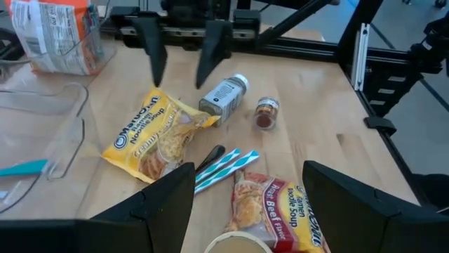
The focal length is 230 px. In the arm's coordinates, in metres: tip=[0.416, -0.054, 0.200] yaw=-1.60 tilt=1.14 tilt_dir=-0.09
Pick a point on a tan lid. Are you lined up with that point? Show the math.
Tan lid: pixel (237, 242)
Going straight down, the gripper lands at: (224, 237)
Offset right in the image ≈ 0.012 m
Offset up in the image ≈ 0.000 m
Image right, in the arm's axes = (cos(yaw), sin(yaw)) = (cos(-1.60), sin(-1.60)) = (-0.029, -1.000)
Image up, in the arm's axes = (-sin(yaw), cos(yaw)) = (1.000, -0.029)
Move = offset right × image right + offset up × image up = 0.012 × (-0.029, -1.000) + 0.000 × (1.000, -0.029) = (0.000, -0.012) m
Target = tip + move = (0.416, -0.054) + (0.000, -0.012) = (0.416, -0.066) m
Distance to move = √(0.000² + (-0.012)²) = 0.012 m
Lined up (within 0.02 m)? 0.012 < 0.02, so yes
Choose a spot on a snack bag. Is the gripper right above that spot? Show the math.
Snack bag: pixel (145, 151)
Going straight down, the gripper lands at: (224, 237)
Offset right in the image ≈ -0.098 m
Offset up in the image ≈ 0.126 m
Image right, in the arm's axes = (cos(yaw), sin(yaw)) = (cos(-1.60), sin(-1.60)) = (-0.029, -1.000)
Image up, in the arm's axes = (-sin(yaw), cos(yaw)) = (1.000, -0.029)
Move = offset right × image right + offset up × image up = -0.098 × (-0.029, -1.000) + 0.126 × (1.000, -0.029) = (0.129, 0.094) m
Target = tip + move = (0.416, -0.054) + (0.129, 0.094) = (0.545, 0.040) m
Distance to move = √(0.129² + 0.094²) = 0.160 m
Lined up (within 0.02 m)? 0.160 ≥ 0.02, so no
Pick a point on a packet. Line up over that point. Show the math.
Packet: pixel (53, 23)
Going straight down, the gripper lands at: (224, 237)
Offset right in the image ≈ -0.288 m
Offset up in the image ≈ 0.321 m
Image right, in the arm's axes = (cos(yaw), sin(yaw)) = (cos(-1.60), sin(-1.60)) = (-0.029, -1.000)
Image up, in the arm's axes = (-sin(yaw), cos(yaw)) = (1.000, -0.029)
Move = offset right × image right + offset up × image up = -0.288 × (-0.029, -1.000) + 0.321 × (1.000, -0.029) = (0.329, 0.279) m
Target = tip + move = (0.416, -0.054) + (0.329, 0.279) = (0.745, 0.225) m
Distance to move = √(0.329² + 0.279²) = 0.431 m
Already lined up (within 0.02 m)? 0.431 ≥ 0.02, so no
